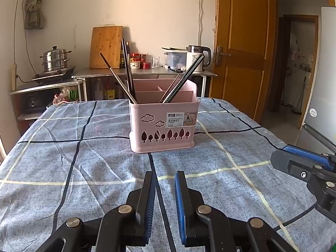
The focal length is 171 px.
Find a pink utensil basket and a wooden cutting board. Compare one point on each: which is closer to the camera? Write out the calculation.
Pink utensil basket: at (164, 129), depth ~ 36.2 cm
Wooden cutting board: at (106, 47), depth ~ 144.2 cm
Comparison: 36.2 < 144.2
Closer to the camera: pink utensil basket
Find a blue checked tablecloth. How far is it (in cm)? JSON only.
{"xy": [71, 160], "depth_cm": 31.7}
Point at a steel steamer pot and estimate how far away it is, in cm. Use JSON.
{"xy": [55, 62], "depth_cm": 114.8}
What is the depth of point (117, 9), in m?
1.33
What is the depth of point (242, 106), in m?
1.75
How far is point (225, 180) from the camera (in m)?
0.29
